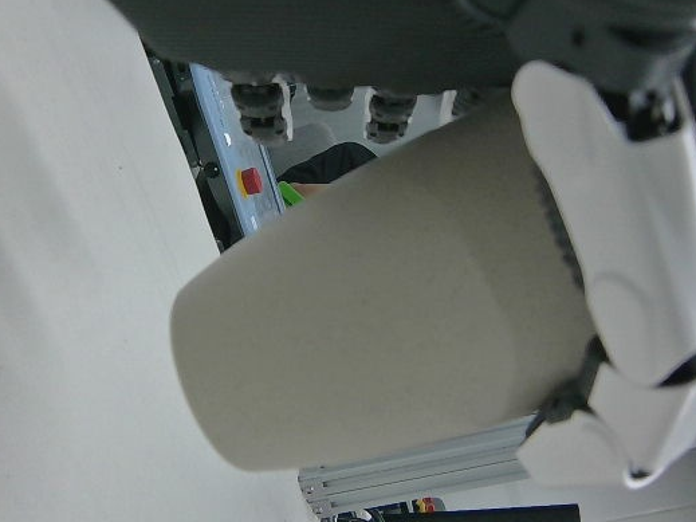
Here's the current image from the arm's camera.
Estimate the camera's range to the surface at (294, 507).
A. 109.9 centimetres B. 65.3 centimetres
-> B.
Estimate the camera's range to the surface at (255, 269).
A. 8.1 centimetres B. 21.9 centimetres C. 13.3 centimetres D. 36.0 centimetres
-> C.
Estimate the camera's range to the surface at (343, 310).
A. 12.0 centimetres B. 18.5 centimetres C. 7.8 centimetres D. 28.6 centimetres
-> A.
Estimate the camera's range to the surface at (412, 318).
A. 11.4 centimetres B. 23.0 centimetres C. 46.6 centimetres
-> A.
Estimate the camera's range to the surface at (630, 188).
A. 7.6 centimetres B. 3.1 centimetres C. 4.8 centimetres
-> A.
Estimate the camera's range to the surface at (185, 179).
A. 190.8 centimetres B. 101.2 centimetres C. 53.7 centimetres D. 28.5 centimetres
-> C.
